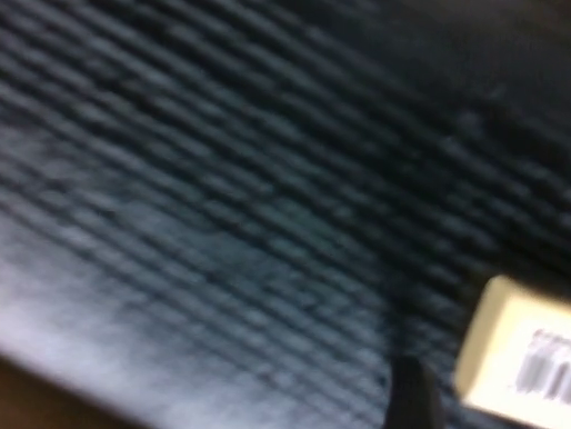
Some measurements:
The straight-line distance between point (299, 77) and the eraser at pixel (563, 380) is 76 millimetres.
Point (508, 145) lies at a distance from point (519, 262) of about 24 millimetres.
The image puts the eraser at pixel (563, 380) at a depth of 125 millimetres.
The camera is separated from point (299, 77) by 129 millimetres.
